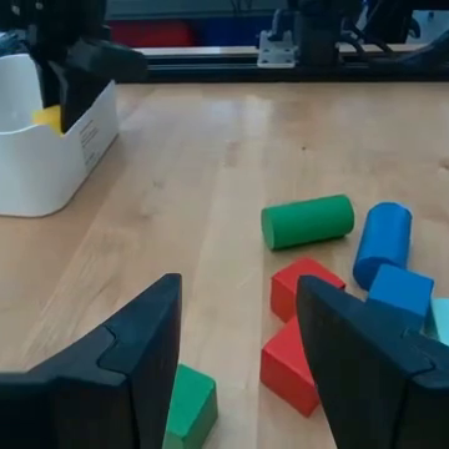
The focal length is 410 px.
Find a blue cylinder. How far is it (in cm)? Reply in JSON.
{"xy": [383, 243], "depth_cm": 25.1}
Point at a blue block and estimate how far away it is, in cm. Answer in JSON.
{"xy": [399, 297], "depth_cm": 21.6}
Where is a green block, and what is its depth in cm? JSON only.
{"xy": [190, 405], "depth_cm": 17.5}
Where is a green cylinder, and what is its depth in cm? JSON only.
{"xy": [307, 221], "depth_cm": 28.0}
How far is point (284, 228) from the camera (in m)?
0.278
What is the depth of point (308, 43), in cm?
53.9
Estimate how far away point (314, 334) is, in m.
0.093
